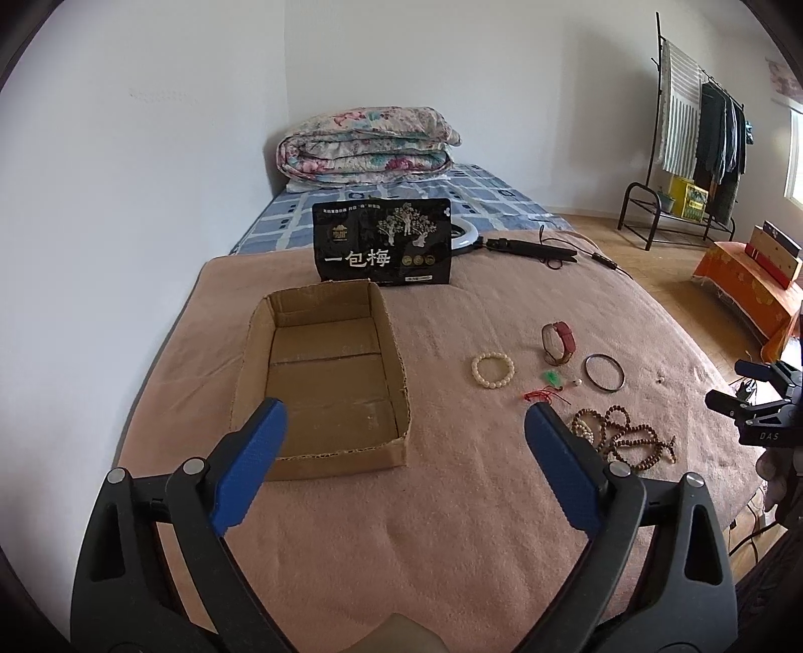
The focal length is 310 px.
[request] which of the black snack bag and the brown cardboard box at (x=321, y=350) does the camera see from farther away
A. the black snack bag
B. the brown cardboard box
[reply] A
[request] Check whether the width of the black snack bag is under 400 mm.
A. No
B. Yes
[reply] B
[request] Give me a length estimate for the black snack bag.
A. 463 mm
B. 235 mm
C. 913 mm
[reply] B
